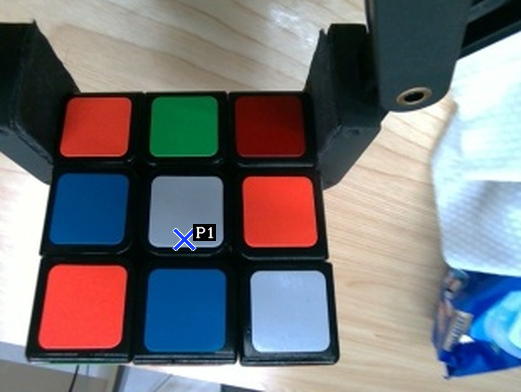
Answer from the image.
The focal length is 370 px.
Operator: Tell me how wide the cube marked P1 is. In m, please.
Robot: 0.015
